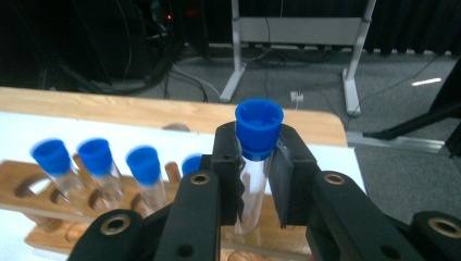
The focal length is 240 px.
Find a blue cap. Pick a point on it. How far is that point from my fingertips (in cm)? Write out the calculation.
Where the fingertips would meet: at (248, 144), depth: about 11.2 cm
Blue cap: at (258, 112), depth: about 7.7 cm
Ahead = object depth - fingertip depth = 7.7 - 11.2 = -3.5 cm
Right of the fingertips: about 0.0 cm
Down from the fingertips: about -1.2 cm
Total distance = sqrt(ahead^2 + right^2 + down^2) = sqrt((-3.5)^2 + 0.0^2 + (-1.2)^2) = 3.7 cm
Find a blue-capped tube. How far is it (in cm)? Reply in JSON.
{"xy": [142, 162], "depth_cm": 12.5}
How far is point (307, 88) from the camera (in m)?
1.563
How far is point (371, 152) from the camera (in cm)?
112.0
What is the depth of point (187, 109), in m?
0.409
